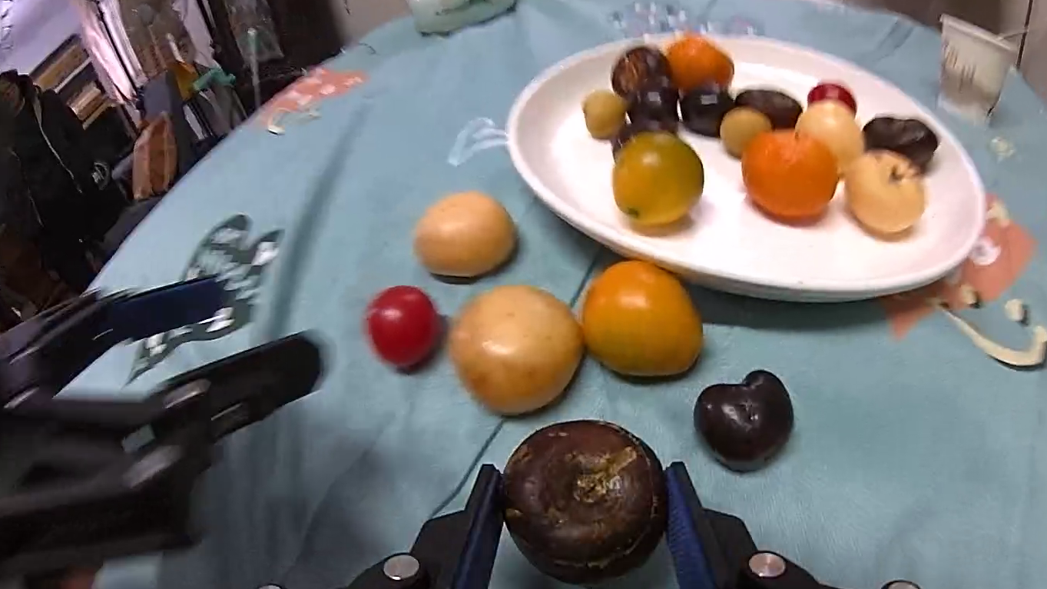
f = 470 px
Pick the white oval plate @ (x=730, y=248) as your reference: is the teal patterned cloth @ (x=952, y=450) to the left or to the right in the frame?

right

Can you tell me if the dark brown round fruit @ (x=585, y=501) is right or left of the teal patterned cloth @ (x=952, y=450) in this shot?

left

Relative to the camera, is the dark brown round fruit @ (x=585, y=501) closer or farther than the white oval plate @ (x=730, y=248)?

closer

Is the width of the dark brown round fruit @ (x=585, y=501) smaller than 0.9 inches?

No.

Look at the white oval plate @ (x=730, y=248). Is the teal patterned cloth @ (x=952, y=450) closer to the camera than that, or farther?

closer

Against the dark brown round fruit @ (x=585, y=501), is the white oval plate @ (x=730, y=248) down or up in the picture?

up

